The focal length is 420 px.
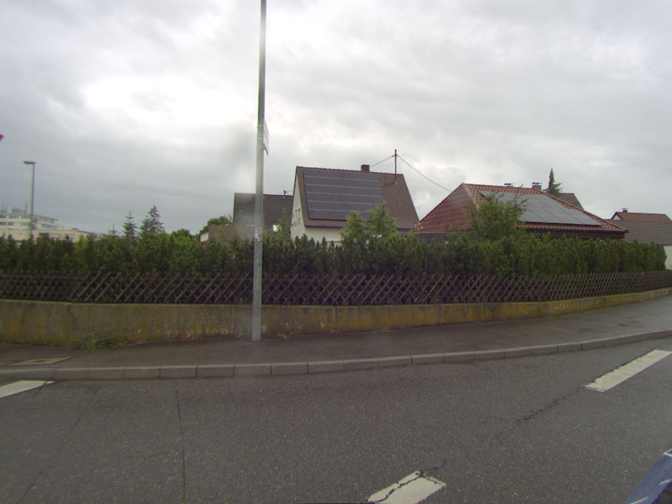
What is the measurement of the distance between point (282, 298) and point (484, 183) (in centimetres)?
1738

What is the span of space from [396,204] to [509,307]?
24.9 metres

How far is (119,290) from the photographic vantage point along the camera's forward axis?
7.93m

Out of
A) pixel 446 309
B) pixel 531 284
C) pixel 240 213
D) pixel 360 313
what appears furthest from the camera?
pixel 240 213

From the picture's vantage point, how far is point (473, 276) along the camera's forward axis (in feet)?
28.7

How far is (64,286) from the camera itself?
8.32m

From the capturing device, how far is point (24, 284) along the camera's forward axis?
28.9 feet

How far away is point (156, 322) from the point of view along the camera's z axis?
7811 millimetres

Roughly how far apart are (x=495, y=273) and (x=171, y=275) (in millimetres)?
6863

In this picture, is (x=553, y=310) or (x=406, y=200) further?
(x=406, y=200)

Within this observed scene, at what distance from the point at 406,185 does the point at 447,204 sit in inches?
506

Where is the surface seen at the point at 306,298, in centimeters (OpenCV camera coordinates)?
(-54, 85, 785)

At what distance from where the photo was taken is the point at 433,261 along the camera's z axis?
28.7ft

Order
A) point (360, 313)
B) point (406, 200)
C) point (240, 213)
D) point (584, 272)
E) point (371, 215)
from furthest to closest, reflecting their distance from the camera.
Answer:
point (240, 213), point (406, 200), point (371, 215), point (584, 272), point (360, 313)

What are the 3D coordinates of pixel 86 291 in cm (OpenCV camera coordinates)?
(-469, 71, 793)

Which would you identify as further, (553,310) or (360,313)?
(553,310)

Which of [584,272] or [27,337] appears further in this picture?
[584,272]

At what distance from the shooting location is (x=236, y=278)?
7.85m

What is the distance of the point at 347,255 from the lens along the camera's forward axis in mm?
8193

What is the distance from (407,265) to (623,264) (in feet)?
26.5

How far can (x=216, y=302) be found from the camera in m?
7.91

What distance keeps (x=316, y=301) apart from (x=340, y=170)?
2732cm

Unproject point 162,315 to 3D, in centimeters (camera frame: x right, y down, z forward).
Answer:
(-323, 114, 783)
